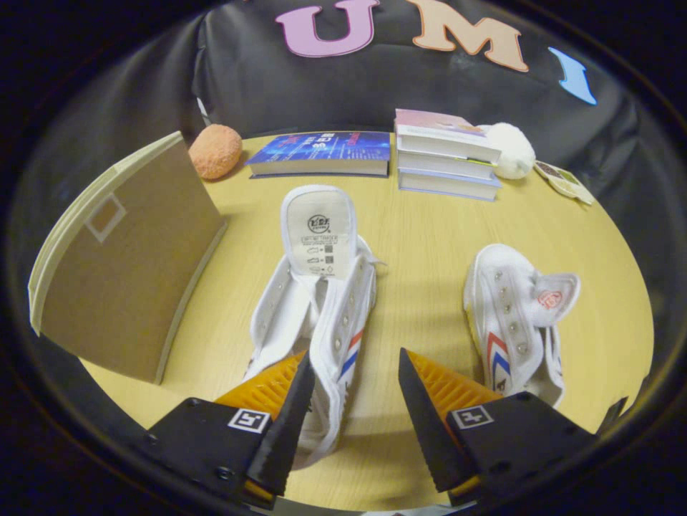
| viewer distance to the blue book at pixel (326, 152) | 37.5 centimetres |
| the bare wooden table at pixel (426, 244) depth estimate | 26.5 centimetres |
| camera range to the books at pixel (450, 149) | 28.5 centimetres |
